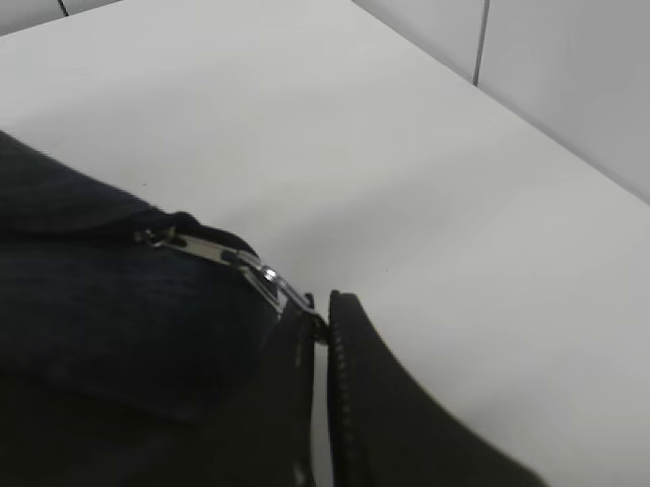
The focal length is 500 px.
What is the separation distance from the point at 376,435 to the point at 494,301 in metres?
0.249

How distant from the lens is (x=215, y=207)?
1.215 feet

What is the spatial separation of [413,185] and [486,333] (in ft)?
0.415

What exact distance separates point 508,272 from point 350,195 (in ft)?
0.398

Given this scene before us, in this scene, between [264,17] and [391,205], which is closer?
[391,205]

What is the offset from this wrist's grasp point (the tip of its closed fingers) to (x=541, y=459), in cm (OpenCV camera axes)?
(10.4, 8.6, 11.9)

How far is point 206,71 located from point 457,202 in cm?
29.9

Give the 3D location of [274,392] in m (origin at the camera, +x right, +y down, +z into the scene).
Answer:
(-0.008, 0.026, 0.078)

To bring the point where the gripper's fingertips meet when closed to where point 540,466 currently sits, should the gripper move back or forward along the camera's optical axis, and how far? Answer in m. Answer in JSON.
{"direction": "forward", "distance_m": 0.117}

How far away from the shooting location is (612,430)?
245 mm

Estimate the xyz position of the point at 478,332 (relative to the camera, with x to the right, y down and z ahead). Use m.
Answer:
(0.086, 0.061, 0.285)

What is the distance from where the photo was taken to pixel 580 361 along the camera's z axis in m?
0.269

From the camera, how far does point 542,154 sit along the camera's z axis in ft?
1.231

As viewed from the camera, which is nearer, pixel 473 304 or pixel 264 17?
pixel 473 304

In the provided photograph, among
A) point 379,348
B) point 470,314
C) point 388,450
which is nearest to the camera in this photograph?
point 388,450

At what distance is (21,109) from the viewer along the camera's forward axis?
49.5cm

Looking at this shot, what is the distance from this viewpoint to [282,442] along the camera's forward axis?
0.064m

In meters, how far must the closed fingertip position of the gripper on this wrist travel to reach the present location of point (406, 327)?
0.178

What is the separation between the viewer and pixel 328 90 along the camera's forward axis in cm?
46.1

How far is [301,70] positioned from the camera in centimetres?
49.0

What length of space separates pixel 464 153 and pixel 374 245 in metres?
0.113

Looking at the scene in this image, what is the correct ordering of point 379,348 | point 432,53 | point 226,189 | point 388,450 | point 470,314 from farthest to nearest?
point 432,53 > point 226,189 > point 470,314 > point 379,348 > point 388,450

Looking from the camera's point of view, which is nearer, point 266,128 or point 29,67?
point 266,128

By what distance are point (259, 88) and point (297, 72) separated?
42mm

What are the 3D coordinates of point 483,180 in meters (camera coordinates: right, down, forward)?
(0.114, -0.033, 0.364)

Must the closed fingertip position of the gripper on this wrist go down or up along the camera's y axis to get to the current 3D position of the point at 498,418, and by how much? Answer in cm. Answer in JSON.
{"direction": "down", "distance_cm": 7.2}

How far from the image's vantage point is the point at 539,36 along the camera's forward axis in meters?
0.355
